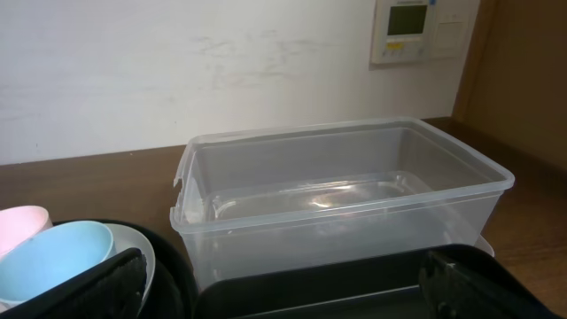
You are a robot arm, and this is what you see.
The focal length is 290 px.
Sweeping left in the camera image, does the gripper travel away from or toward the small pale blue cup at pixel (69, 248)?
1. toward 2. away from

1

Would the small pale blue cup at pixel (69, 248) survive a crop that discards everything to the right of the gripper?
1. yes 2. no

1

